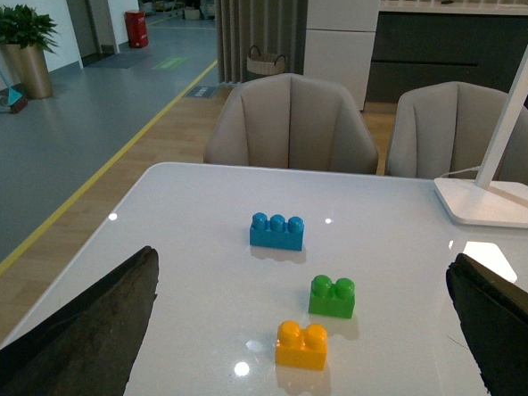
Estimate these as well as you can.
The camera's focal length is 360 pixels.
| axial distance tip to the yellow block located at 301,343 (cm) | 19.9 |
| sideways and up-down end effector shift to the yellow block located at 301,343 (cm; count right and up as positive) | +3.1, -31.0 |
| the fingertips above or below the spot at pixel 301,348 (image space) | above |
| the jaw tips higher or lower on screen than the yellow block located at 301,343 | higher |
